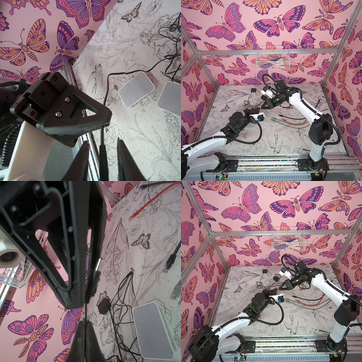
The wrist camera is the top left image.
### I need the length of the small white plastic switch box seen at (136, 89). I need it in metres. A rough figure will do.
My estimate is 0.10 m.

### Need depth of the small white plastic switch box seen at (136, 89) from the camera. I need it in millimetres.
Approximately 316 mm.

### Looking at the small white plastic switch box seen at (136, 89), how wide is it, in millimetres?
Maybe 69 mm.

